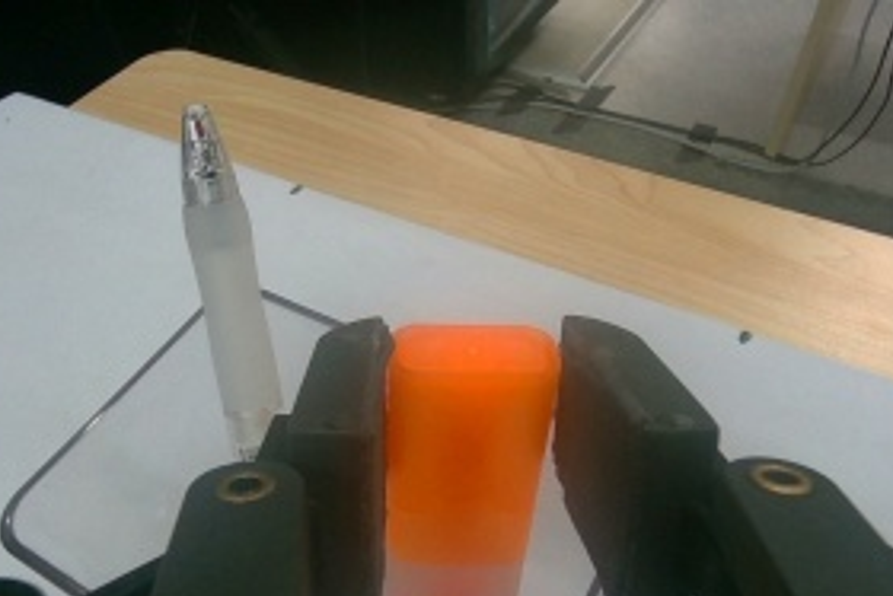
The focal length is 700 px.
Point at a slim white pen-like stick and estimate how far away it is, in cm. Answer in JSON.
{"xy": [218, 237], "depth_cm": 12.1}
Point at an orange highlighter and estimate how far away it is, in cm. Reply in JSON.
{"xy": [473, 374], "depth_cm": 8.8}
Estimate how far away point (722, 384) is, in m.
0.234
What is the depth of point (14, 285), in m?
0.292
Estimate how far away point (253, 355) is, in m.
0.130
